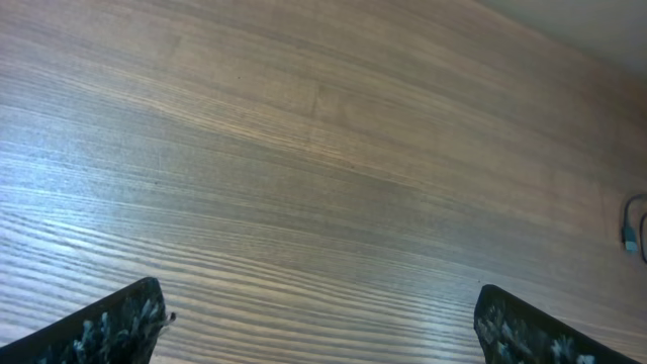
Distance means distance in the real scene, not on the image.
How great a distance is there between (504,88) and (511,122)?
0.06 meters

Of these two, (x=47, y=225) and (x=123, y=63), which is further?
(x=123, y=63)

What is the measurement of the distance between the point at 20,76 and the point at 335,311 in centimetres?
36.2

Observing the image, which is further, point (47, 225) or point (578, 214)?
point (578, 214)

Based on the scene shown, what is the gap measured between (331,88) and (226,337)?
29.3 centimetres

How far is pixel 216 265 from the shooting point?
11.72 inches

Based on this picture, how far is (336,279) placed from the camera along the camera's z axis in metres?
0.33

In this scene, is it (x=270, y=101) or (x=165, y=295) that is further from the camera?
(x=270, y=101)

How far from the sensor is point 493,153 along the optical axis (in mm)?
463

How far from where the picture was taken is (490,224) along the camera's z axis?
0.42m

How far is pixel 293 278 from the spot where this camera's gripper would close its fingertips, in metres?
0.23

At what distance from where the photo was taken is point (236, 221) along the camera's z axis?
1.034 ft

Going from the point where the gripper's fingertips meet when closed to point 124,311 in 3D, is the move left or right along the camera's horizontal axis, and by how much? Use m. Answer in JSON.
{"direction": "left", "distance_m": 0.046}

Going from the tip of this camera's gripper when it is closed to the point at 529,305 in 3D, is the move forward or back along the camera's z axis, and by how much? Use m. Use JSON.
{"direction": "back", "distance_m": 0.018}

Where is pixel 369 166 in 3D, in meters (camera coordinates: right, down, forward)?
(0.053, -0.019, 0.386)

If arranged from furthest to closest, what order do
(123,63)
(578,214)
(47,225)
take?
(578,214) > (123,63) > (47,225)

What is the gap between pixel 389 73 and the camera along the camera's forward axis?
0.44 metres

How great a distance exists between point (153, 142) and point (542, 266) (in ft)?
1.60

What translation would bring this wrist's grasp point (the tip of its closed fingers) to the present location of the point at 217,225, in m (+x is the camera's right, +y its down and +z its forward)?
(-0.099, 0.007, 0.214)

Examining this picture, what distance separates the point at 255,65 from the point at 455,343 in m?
0.38

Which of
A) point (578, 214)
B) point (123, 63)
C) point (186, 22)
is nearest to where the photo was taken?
point (123, 63)

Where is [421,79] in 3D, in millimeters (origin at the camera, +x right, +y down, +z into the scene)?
(136, -146, 461)

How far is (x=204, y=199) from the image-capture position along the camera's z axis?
312mm

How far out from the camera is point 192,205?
1.006 feet

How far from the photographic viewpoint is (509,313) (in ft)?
0.26

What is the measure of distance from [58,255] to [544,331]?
0.33m

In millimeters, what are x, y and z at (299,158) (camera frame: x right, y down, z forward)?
(-27, -27, 359)
